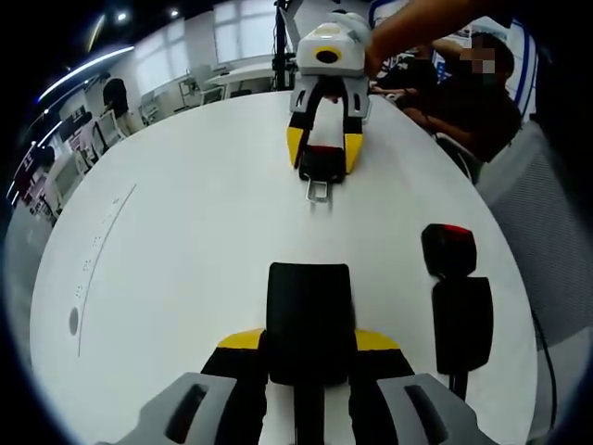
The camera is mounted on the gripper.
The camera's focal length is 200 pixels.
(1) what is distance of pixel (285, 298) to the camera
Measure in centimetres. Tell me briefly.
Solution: In this image, the depth of pixel (285, 298) is roughly 10.4 cm.
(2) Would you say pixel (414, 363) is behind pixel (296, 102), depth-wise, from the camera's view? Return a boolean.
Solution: false
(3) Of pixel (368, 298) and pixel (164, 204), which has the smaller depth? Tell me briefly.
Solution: Looking at pixel (368, 298) and pixel (164, 204), the camera sits closer to pixel (368, 298).
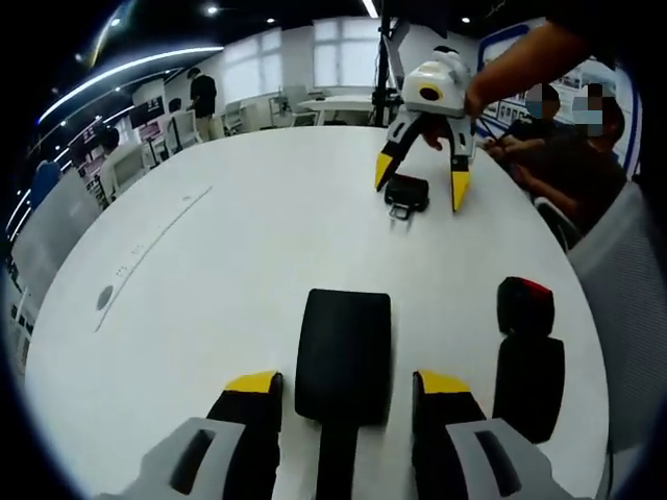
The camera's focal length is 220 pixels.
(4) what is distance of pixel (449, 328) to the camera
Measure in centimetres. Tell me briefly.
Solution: In this image, the depth of pixel (449, 328) is roughly 13.9 cm.
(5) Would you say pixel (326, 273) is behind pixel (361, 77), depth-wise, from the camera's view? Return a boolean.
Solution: false
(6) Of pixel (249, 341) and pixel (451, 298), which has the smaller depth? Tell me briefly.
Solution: Looking at pixel (249, 341) and pixel (451, 298), the camera sits closer to pixel (249, 341).
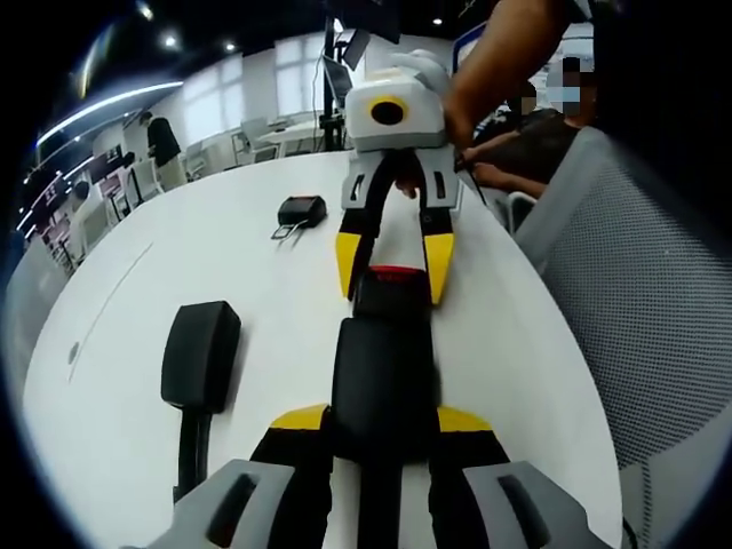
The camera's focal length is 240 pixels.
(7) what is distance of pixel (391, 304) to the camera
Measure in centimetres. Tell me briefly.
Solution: In this image, the depth of pixel (391, 304) is roughly 14.9 cm.
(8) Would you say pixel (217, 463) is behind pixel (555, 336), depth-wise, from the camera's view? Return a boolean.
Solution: false
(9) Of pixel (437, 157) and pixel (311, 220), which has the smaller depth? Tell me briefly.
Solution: Looking at pixel (437, 157) and pixel (311, 220), the camera sits closer to pixel (437, 157).
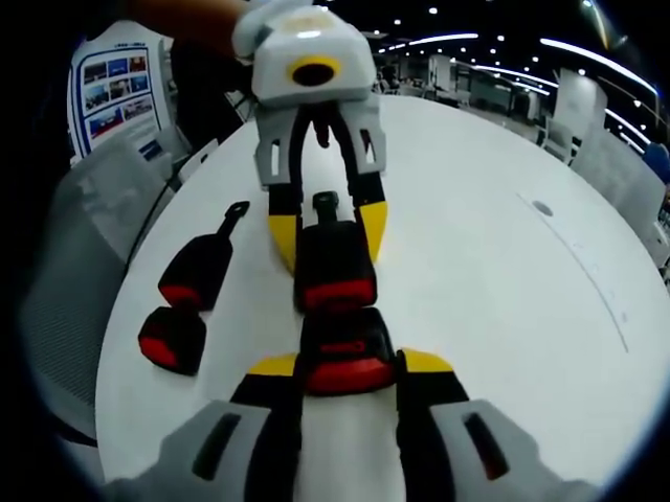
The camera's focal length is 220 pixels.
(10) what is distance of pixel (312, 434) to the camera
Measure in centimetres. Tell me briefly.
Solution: In this image, the depth of pixel (312, 434) is roughly 9.3 cm.
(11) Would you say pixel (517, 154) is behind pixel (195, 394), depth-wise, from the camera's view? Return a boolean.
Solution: true
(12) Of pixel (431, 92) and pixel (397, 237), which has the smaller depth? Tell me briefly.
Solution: Looking at pixel (431, 92) and pixel (397, 237), the camera sits closer to pixel (397, 237).
